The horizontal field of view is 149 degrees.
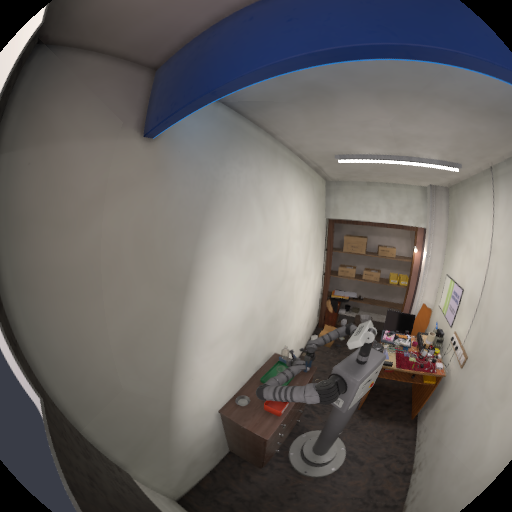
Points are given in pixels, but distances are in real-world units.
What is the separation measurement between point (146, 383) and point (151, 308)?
32.7 cm

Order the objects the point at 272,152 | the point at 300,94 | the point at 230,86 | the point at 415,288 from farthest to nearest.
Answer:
the point at 415,288, the point at 272,152, the point at 300,94, the point at 230,86

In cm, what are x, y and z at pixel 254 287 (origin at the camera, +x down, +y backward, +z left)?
(20.0, -124.3, 1.0)

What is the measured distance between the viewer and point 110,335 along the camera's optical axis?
0.474 meters

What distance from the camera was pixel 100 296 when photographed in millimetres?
450

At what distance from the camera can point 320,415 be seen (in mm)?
1573

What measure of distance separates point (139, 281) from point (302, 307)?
82.51 inches

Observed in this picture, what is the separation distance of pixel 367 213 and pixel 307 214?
1.197 metres

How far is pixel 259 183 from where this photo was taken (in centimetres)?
115.2

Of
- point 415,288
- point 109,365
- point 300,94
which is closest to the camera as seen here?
point 109,365

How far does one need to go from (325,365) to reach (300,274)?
1493 millimetres

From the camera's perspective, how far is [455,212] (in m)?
1.465

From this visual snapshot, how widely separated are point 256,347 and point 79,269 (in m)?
1.279

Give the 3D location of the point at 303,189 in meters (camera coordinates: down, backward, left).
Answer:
(-0.678, -1.892, -0.484)

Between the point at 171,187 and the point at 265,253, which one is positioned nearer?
the point at 171,187

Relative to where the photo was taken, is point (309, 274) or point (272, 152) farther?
point (309, 274)

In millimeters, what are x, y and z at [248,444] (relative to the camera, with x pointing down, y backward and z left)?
(1355, -956, 54)

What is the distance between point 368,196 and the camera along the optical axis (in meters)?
2.495

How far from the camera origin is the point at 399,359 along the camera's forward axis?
1368mm

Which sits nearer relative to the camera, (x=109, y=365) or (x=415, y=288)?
(x=109, y=365)

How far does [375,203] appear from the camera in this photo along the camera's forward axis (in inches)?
96.61

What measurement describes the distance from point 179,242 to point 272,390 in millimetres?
878

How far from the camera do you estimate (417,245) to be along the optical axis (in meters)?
2.260
